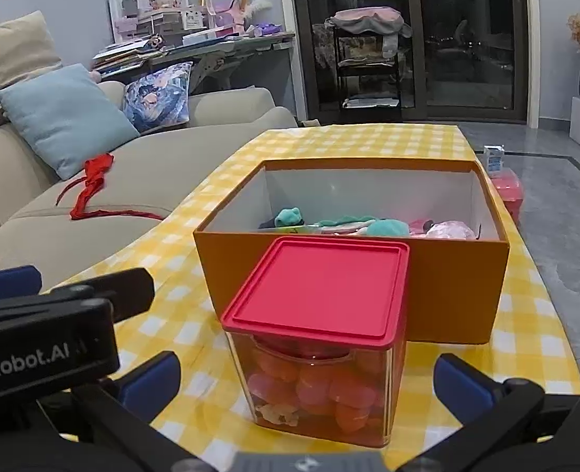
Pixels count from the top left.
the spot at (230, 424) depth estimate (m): 0.30
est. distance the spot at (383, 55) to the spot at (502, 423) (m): 2.58
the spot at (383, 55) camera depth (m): 2.28
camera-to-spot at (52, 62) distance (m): 1.23
